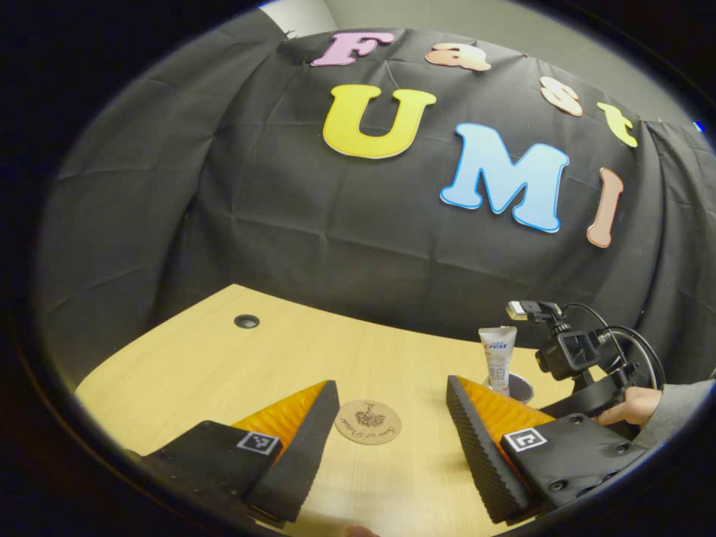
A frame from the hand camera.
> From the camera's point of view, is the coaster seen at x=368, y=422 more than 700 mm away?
no
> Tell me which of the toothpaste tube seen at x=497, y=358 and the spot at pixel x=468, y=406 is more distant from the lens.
Comparing the toothpaste tube seen at x=497, y=358 with the spot at pixel x=468, y=406, the object at greater depth is the toothpaste tube seen at x=497, y=358.
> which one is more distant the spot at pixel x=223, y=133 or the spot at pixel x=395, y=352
Seen from the camera, of the spot at pixel x=223, y=133 and the spot at pixel x=395, y=352 the further one is the spot at pixel x=223, y=133.
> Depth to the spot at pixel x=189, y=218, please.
In this image, the depth of the spot at pixel x=189, y=218 is roughly 843 mm.
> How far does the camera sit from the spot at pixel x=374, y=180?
From the lens, the spot at pixel x=374, y=180 is about 706 mm away.
